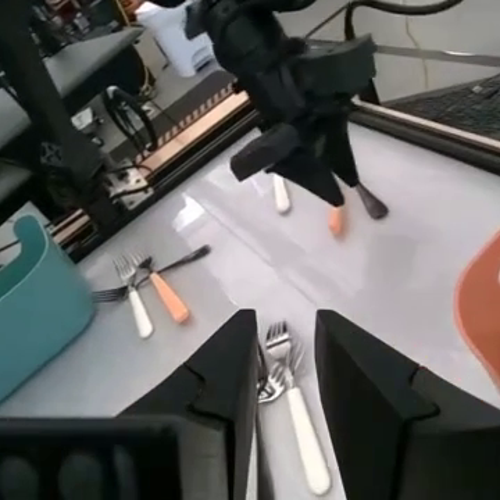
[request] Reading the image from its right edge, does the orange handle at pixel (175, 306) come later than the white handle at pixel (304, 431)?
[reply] Yes
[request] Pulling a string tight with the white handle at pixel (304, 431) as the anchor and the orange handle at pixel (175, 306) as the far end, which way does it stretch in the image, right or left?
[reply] Left
